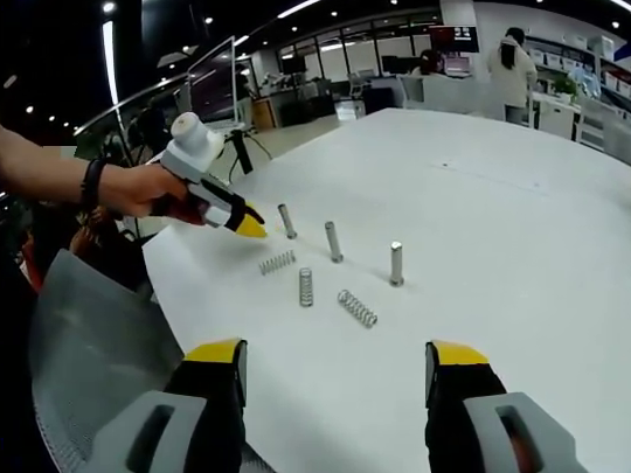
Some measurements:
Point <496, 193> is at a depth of 36.1cm.
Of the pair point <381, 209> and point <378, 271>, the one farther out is point <381, 209>.
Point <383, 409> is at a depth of 16.7cm.
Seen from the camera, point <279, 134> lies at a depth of 432.2cm.
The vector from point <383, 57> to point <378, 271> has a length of 559.7cm.
